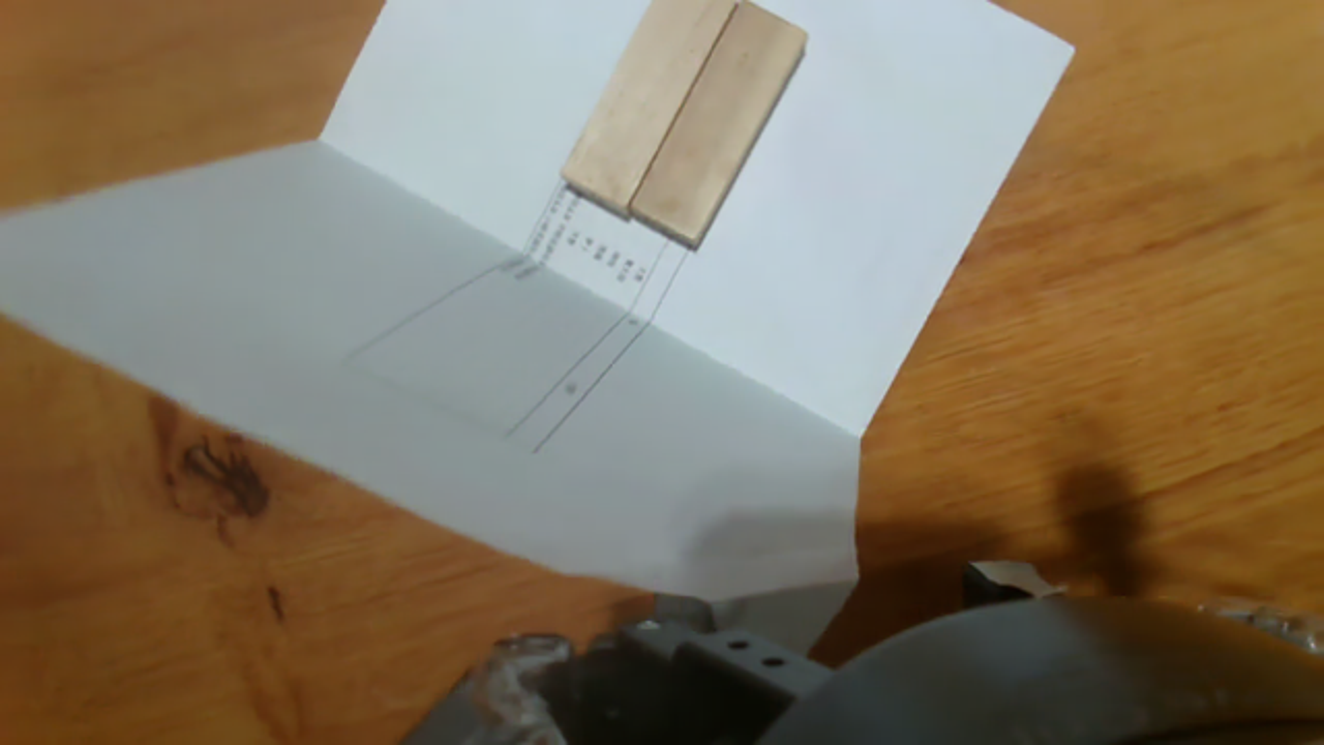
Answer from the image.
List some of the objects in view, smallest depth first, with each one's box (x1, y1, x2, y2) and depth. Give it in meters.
1. wooden block: [631, 2, 807, 246], 0.300 m
2. wooden block: [563, 0, 736, 215], 0.302 m

